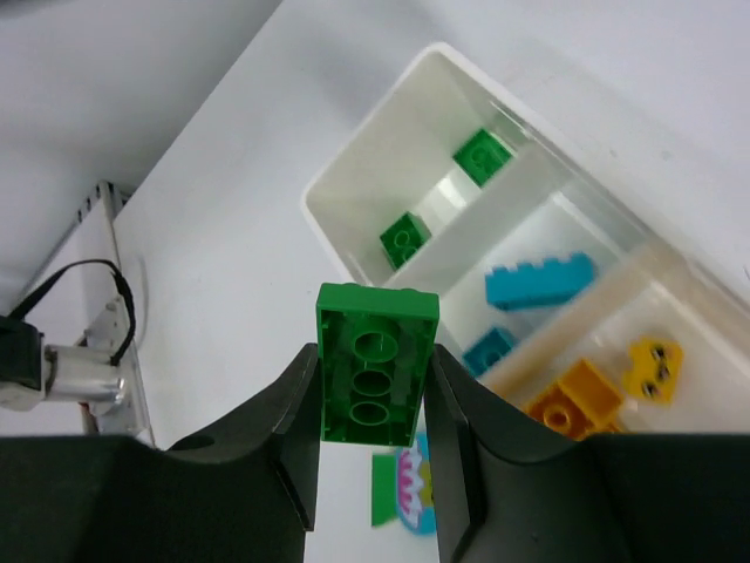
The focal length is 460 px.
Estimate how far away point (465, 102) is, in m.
0.325
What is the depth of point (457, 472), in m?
0.084
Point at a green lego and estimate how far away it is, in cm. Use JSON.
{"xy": [376, 333], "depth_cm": 12.9}
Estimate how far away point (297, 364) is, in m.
0.122
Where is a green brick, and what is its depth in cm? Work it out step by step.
Location: (407, 233)
Opposite edges: (387, 254), (422, 221)
Size in the image = sqrt((422 - 387)**2 + (254 - 221)**2) = 48 px
Physical size ~ 3.7 cm
Depth = focal length * physical size / size in the image = 460 * 3.7 / 48 = 35.5 cm
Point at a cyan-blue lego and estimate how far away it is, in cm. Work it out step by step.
Location: (527, 286)
Opposite edges: (487, 293), (595, 273)
Size in the image = sqrt((595 - 487)**2 + (293 - 273)**2) = 110 px
Physical size ~ 6.4 cm
Depth = focal length * physical size / size in the image = 460 * 6.4 / 110 = 26.8 cm
